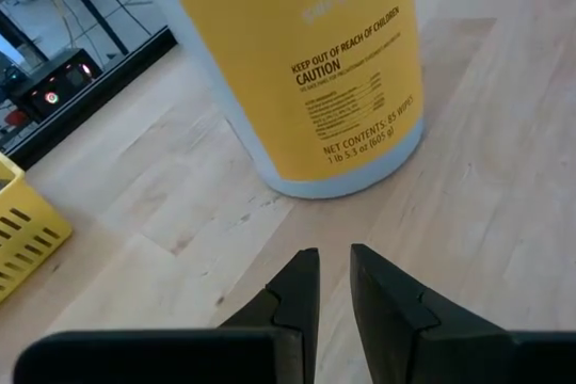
gripper-frame in-plane gripper move to the yellow wipes canister seen at 309,60 = Left: 6 mm, up: 59 mm
TCP to the yellow wipes canister seen at 309,60 along tool axis = 38 mm
